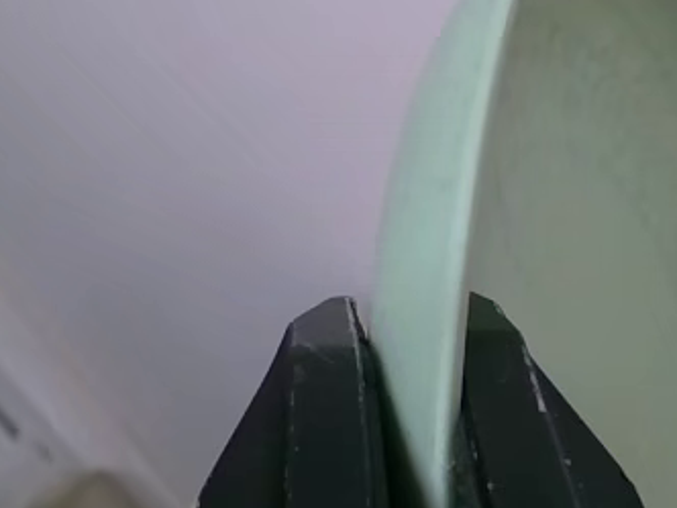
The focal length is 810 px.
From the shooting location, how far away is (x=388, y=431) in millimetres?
71

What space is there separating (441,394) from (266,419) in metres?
0.01

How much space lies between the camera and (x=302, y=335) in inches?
2.88

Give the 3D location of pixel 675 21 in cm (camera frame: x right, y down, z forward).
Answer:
(6.9, -4.8, 16.9)

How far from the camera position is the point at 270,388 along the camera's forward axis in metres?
0.07

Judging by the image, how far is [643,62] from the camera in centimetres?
16.8

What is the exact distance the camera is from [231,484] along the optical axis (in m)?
0.06

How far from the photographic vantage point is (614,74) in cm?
16.3

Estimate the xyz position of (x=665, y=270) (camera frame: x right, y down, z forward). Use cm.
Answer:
(7.2, 0.4, 18.1)

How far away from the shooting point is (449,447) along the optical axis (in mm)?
66

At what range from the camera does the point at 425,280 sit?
73mm

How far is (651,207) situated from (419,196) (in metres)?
0.12

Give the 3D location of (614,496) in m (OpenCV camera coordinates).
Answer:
(0.022, 0.019, 0.063)

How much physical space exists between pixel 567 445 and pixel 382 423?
0.052 ft

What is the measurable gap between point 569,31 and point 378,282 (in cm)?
9.0

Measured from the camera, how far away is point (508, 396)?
0.07m

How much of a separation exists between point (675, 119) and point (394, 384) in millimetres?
134
